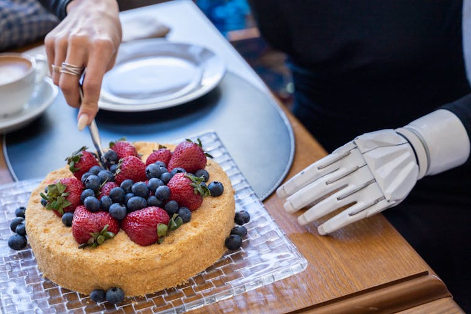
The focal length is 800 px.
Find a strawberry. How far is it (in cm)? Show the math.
Location: (144, 225)
Edge pixels: (126, 233), (166, 213)
Size in the image = √((166 − 126)² + (233 − 213)²) = 45 px
True size ≈ 4.7 cm
Distance from the camera = focal length × true size ÷ size in the image = 800 × 4.7 ÷ 45 = 83.6 cm
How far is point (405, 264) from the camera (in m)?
0.869
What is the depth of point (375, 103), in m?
1.189
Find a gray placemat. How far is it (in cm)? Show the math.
Location: (206, 112)
Edge pixels: (5, 137), (292, 130)
Size in the image = √((292 − 5)² + (137 − 130)²) = 287 px
True size ≈ 39.7 cm
Distance from the camera = focal length × true size ÷ size in the image = 800 × 39.7 ÷ 287 = 110.7 cm
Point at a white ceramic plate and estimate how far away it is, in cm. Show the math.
Location: (159, 76)
Edge pixels: (102, 87), (223, 62)
Size in the image = √((223 − 102)² + (87 − 62)²) = 124 px
True size ≈ 18.7 cm
Distance from the camera = focal length × true size ÷ size in the image = 800 × 18.7 ÷ 124 = 120.6 cm
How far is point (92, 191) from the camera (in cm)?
86.6
